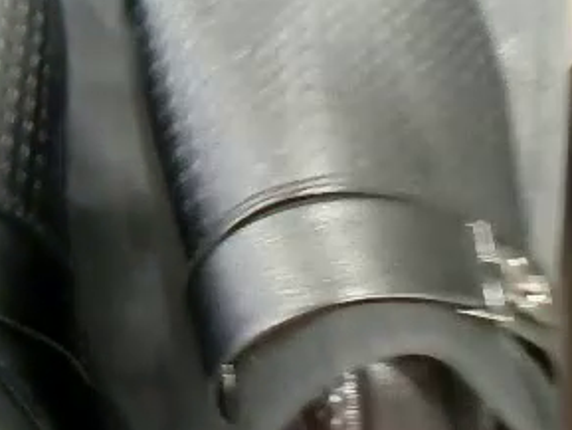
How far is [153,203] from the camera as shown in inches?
8.34

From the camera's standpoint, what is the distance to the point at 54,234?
166 mm

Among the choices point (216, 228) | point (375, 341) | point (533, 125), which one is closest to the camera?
point (375, 341)

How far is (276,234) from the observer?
129mm

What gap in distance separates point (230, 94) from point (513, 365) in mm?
80

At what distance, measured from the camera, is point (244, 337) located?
0.12 metres

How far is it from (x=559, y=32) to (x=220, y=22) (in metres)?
0.11

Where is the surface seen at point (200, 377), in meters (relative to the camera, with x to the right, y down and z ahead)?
(-0.027, 0.050, 0.221)

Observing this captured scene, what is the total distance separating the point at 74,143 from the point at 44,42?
4.1 cm

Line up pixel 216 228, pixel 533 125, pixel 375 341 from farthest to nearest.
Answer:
pixel 533 125, pixel 216 228, pixel 375 341

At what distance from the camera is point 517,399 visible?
130mm

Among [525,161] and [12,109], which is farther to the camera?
[525,161]

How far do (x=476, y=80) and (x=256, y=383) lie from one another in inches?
3.55

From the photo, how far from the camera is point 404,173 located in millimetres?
141

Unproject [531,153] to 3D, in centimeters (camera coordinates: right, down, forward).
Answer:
(7.3, -2.0, 20.7)

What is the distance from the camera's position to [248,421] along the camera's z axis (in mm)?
127

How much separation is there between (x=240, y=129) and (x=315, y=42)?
2.7cm

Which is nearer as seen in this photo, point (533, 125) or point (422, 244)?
point (422, 244)

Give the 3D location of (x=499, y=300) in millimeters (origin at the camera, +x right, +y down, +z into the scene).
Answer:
(42, 16, 135)

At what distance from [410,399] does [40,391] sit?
9.9cm

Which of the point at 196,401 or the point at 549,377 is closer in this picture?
the point at 549,377

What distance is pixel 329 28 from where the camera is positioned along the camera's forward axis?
155 mm

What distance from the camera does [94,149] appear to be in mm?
210
